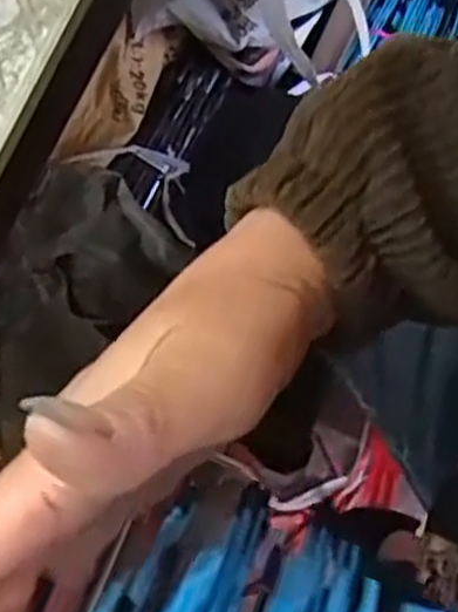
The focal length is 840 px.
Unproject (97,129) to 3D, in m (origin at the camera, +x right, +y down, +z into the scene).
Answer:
(-0.182, -0.246, 1.143)

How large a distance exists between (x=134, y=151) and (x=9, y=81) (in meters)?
0.771

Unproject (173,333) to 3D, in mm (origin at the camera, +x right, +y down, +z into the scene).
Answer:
(-13, 6, 207)

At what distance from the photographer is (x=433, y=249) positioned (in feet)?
0.796

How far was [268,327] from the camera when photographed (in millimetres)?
222

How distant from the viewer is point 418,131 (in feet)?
0.815

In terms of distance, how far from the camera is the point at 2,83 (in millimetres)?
316

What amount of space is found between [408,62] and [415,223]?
1.94 inches

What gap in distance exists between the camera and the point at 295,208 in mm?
242

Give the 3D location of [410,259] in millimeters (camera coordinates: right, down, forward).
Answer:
(53, -14, 243)

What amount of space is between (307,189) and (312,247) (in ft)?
0.056

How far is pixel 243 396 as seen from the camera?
20.6 cm

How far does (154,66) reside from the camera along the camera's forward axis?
1.109 m

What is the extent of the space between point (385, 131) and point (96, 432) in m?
0.121

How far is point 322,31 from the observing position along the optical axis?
890 mm

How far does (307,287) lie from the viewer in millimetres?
238
